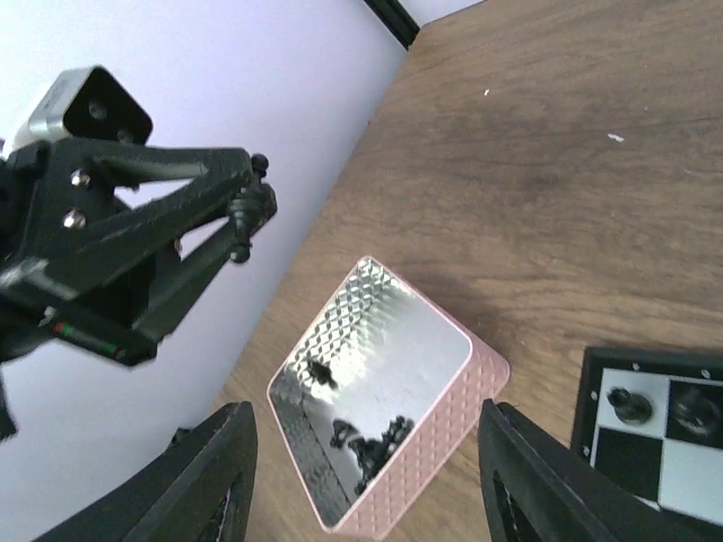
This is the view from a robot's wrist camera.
**the camera and point column 201, row 37 less than 40 inches apart?**
yes

**Compute the depth of point column 698, row 455 in camera coordinates.**
About 8.3 inches from the camera.

**Please verify whether the lens is less than 48 inches from point column 243, row 40.**
yes

**Give me the range from the camera to point column 540, row 227.**
Roughly 14.0 inches.

**Is it point column 456, row 131 or point column 659, row 412 that's closer to the camera?**
It's point column 659, row 412.

**please estimate depth for point column 434, row 121**
Maybe 21.1 inches.

